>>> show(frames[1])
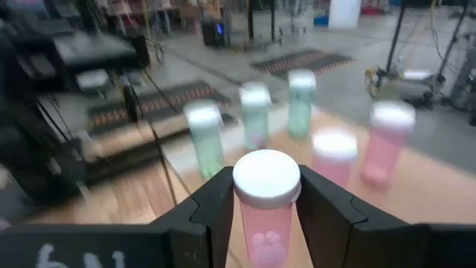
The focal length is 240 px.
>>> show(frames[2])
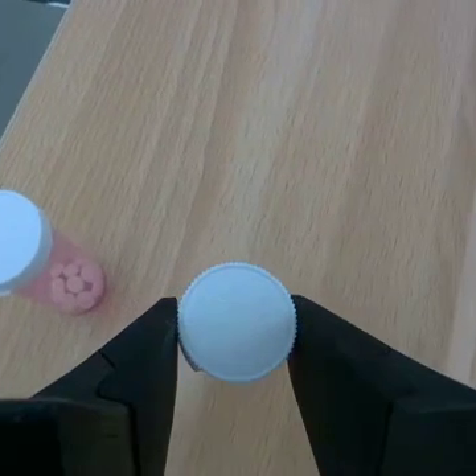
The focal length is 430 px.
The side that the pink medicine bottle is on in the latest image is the left.
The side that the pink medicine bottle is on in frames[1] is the right.
